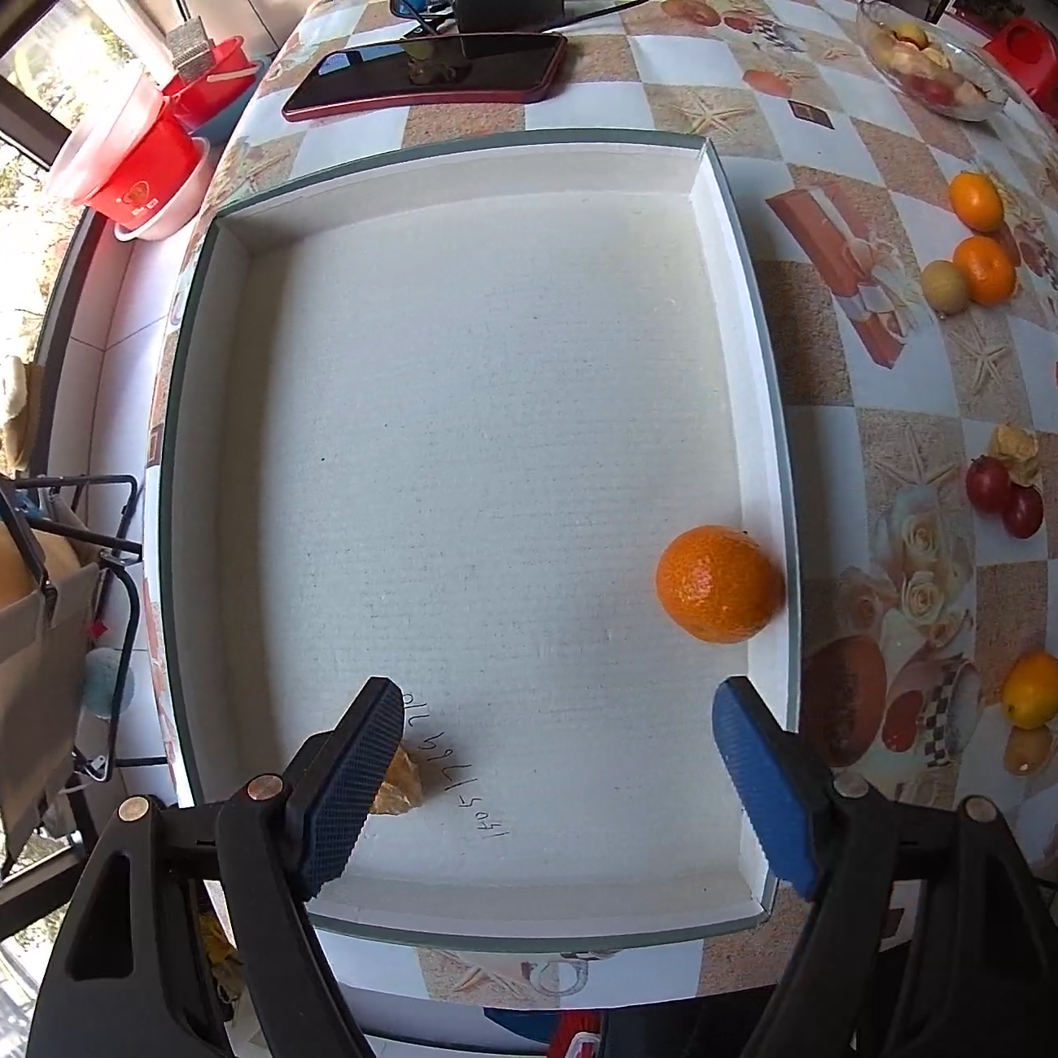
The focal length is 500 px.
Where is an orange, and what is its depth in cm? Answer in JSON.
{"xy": [720, 583], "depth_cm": 13.2}
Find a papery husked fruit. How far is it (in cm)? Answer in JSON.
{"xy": [405, 783], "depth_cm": 14.6}
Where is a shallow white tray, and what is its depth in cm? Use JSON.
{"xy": [764, 455], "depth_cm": 14.5}
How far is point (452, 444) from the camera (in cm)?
16.8
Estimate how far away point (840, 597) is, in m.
0.165
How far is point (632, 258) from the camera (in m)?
0.169
